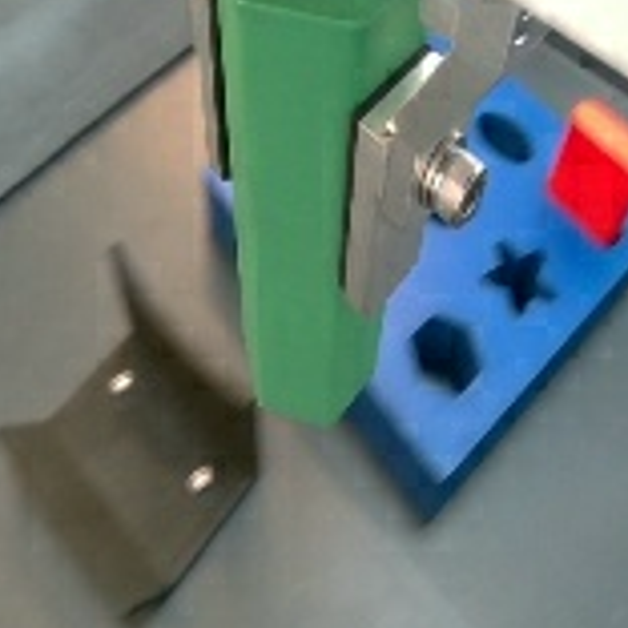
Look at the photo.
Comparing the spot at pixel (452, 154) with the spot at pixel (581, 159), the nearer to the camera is the spot at pixel (452, 154).
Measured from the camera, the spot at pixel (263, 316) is 6.0 inches away.
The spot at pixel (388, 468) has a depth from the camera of 15.5 inches.
